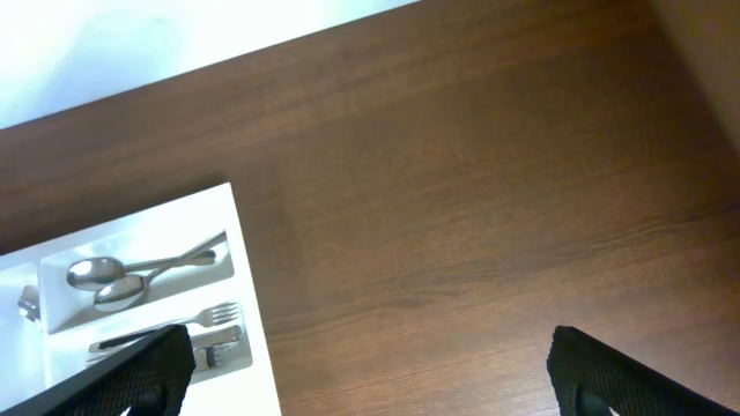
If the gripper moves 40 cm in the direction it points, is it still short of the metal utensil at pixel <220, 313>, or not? No.
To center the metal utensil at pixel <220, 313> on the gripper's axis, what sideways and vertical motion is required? 18.6 cm left, 24.6 cm down.
